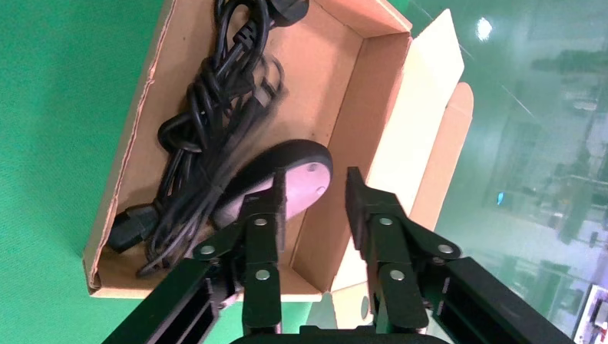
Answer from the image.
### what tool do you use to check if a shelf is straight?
a spirit level

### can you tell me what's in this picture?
a robot gripper is over an open cardboard box holding black cables and a computer mouse, on a green surface.

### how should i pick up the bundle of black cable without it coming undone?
grip around the whole bundle

### Distance, point (512, 233) to the box at (371, 112) in millimetres? Tell me briefly.
505 mm

### Answer this for the image: the box at (371, 112) closer to the camera than point (236, 131)? Yes or no?
no

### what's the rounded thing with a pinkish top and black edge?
a computer mouse

